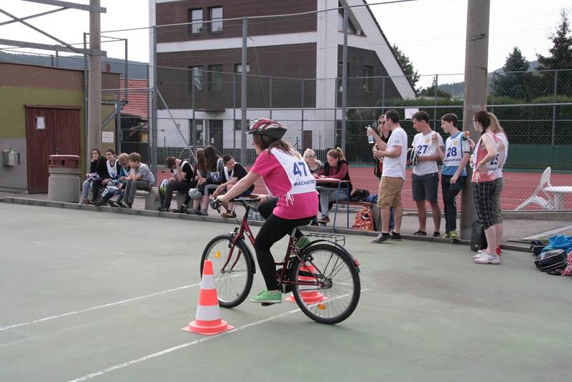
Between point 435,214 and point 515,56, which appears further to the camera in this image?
point 515,56

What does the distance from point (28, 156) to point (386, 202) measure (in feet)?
42.9

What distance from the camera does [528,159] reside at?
89.1 ft

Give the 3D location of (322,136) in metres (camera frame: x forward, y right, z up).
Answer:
(28.92, 1.59, 2.38)

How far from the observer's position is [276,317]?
6.29 metres

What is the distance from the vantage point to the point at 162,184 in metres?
14.9

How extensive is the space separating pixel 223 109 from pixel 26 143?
53.7ft

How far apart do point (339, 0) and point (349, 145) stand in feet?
29.1

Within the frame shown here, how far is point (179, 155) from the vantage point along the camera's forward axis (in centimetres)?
3044

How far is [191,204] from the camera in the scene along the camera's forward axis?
14641 mm

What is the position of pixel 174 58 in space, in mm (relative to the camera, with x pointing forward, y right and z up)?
(39688, -6759, 8012)

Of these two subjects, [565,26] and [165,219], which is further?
[565,26]

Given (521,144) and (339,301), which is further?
(521,144)

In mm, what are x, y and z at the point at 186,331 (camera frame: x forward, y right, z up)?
(5785, -878, -1237)

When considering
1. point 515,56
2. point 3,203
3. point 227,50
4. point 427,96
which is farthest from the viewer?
point 227,50

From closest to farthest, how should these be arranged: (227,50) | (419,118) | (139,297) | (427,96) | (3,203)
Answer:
1. (139,297)
2. (419,118)
3. (3,203)
4. (427,96)
5. (227,50)

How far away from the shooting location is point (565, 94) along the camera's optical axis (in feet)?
78.7

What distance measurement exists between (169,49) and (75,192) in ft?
82.0

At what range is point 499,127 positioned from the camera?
9.00m

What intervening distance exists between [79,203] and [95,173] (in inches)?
39.1

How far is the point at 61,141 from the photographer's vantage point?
795 inches

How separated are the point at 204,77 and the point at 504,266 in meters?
30.5

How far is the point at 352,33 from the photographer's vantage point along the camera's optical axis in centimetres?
2362
